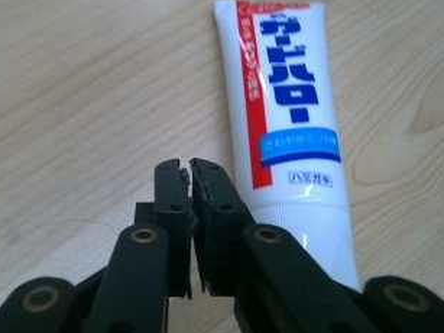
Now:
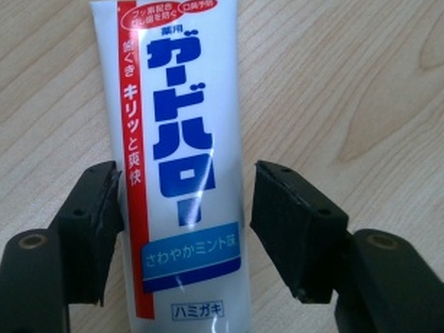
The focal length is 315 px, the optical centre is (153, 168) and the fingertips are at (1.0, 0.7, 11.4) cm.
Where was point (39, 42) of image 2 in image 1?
[169, 27]
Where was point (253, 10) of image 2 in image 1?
[333, 21]
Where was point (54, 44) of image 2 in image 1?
[180, 29]
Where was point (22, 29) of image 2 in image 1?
[157, 17]
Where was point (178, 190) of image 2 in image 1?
[290, 102]
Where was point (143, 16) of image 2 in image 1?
[256, 8]
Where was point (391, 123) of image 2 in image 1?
out of view
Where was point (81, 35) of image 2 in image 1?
[201, 26]
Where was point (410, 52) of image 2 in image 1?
out of view
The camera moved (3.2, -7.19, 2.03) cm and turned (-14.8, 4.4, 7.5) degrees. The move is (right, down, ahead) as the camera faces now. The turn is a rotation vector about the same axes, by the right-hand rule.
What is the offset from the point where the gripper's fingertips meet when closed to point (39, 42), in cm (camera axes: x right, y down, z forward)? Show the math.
In image 1: (169, 27)
Lens distortion: small
With the camera's turn undone = (169, 27) rotated by (14.8, -4.4, -7.5) degrees = (118, -86)
Disparity in y = -86 − 42 = -128 px
Pixels from centre = -86 − 168 = -254 px
Depth = (focal length × move down − pixels from centre × move ahead) ÷ disparity = (315 × (-7.19) − (-254) × 2.03) ÷ (-128) = (-2264.85 − (-515.62)) ÷ (-128) = -1749.23 ÷ (-128) = 13.7 cm
Right of the camera = (x − centre x) × depth ÷ focal length = (39 − 153) × 13.7 ÷ 315 = -5.0 cm
Down from the camera = (y − centre y) × depth ÷ focal length = (42 − 168) × 13.7 ÷ 315 = -5.5 cm
Offset = (right, down, depth) − fingertips = (-5.0, -5.5, 13.7) − (1.0, 0.7, 11.4) = (-6.0, -6.2, 2.3) cm
Would closing now pinch that exact spot? no
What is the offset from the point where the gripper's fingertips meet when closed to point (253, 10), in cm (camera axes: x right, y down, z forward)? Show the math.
In image 1: (333, 21)
Lens distortion: small
With the camera's turn undone = (333, 21) rotated by (14.8, -4.4, -7.5) degrees = (303, -111)
Disparity in y = -111 − 10 = -121 px
Pixels from centre = -111 − 168 = -279 px
Depth = (focal length × move down − pixels from centre × move ahead) ÷ disparity = (315 × (-7.19) − (-279) × 2.03) ÷ (-121) = (-2264.85 − (-566.37)) ÷ (-121) = -1698.48 ÷ (-121) = 14.0 cm
Right of the camera = (x − centre x) × depth ÷ focal length = (253 − 153) × 14.0 ÷ 315 = 4.4 cm
Down from the camera = (y − centre y) × depth ÷ focal length = (10 − 168) × 14.0 ÷ 315 = -7.0 cm
Offset = (right, down, depth) − fingertips = (4.4, -7.0, 14.0) − (1.0, 0.7, 11.4) = (3.4, -7.7, 2.6) cm
Would closing now pinch that exact spot? no
